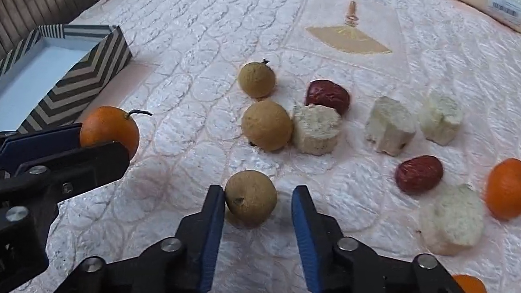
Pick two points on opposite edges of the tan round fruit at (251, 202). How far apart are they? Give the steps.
Actual span ≈ 2.7 cm
Endpoints: (248, 169), (254, 227)
Span in pixels = √((254 − 248)² + (227 − 169)²) = 58 px
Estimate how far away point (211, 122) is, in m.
0.166
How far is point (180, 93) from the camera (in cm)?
18.7
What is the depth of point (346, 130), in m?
0.152
